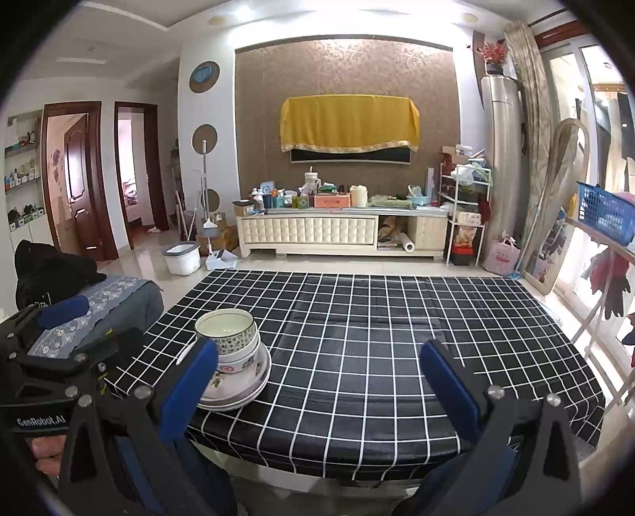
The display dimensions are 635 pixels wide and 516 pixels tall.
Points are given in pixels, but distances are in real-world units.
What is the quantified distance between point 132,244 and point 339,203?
2.805 metres

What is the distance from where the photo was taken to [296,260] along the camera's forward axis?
1.962 meters

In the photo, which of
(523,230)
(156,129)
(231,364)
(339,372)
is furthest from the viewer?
(156,129)

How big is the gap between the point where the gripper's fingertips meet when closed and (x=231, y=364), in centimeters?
28.1

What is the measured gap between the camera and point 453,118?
5.309ft

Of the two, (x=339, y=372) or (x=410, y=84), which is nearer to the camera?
(x=339, y=372)

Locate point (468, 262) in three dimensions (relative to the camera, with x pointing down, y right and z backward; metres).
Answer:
(-0.059, 1.262, -1.764)

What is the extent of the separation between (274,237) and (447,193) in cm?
151.1

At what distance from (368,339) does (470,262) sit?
175.9 cm

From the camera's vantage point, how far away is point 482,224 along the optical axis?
5.268ft

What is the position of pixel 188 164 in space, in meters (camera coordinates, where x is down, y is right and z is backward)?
(-1.072, -1.337, -2.060)

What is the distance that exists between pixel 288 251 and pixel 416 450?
1.823 m

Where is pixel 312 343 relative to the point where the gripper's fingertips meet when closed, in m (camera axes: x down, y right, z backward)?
(0.120, -0.014, -0.369)

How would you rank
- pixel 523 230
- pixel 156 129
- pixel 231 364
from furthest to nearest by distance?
pixel 156 129 → pixel 523 230 → pixel 231 364

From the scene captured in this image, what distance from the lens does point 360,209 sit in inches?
69.58

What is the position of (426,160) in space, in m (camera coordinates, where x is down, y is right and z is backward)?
(-0.961, 0.945, -1.828)

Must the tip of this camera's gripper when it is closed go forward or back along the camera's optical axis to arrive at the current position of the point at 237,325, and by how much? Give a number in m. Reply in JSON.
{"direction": "forward", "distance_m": 0.250}

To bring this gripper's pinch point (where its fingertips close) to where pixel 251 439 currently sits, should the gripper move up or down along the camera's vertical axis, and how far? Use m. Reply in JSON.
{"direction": "down", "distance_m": 0.219}

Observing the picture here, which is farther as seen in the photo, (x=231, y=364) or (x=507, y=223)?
(x=507, y=223)

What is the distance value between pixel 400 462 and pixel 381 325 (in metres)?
0.327

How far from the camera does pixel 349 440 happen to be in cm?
29.1

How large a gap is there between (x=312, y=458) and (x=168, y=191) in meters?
3.890

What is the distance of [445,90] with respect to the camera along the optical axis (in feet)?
4.972

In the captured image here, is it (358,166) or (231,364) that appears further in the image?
(358,166)

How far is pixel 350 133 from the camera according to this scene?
1.776m

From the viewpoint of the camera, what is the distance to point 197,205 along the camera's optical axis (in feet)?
7.263

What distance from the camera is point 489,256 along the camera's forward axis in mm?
1651
